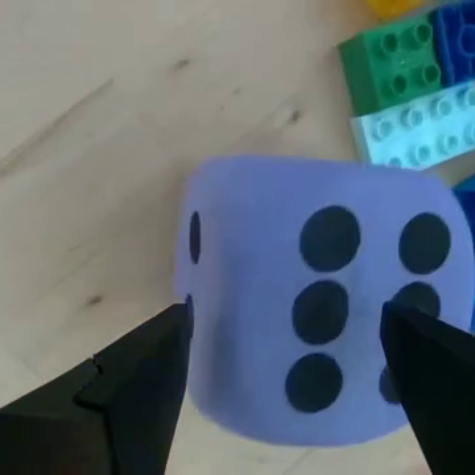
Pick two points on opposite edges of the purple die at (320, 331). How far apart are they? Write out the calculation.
Physical span ≈ 7.1 cm
Opposite edges: (312, 445), (334, 163)
Apparent span = √((334 - 312)² + (445 - 163)²) = 283 px
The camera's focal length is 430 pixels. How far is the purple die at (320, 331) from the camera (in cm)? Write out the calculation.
Distance from the camera = focal length · physical span / apparent span = 430 · 7.1 / 283 = 10.8 cm
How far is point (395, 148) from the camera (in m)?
0.184
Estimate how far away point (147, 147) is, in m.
0.162
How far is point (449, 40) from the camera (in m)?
0.173
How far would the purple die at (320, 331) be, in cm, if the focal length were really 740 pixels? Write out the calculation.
Distance from the camera = focal length · physical span / apparent span = 740 · 7.1 / 283 = 18.6 cm
